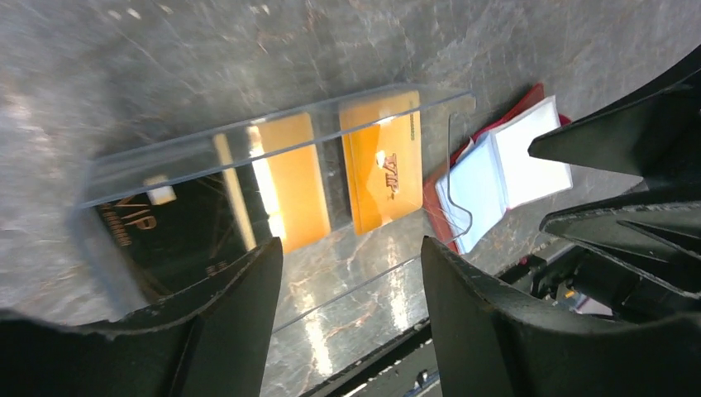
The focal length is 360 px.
(1) Suppose the gold card at (383, 146) leans over sideways onto the black VIP card at (181, 231). Which side of the gold card at (383, 146) should be propped, left or right, camera's view?
Options: right | left
Solution: left
(2) If a laser pointer's dot moved from the gold card at (383, 146) to the black VIP card at (181, 231) on a screen displaying this picture, would it travel left or right?
Options: right | left
Solution: left
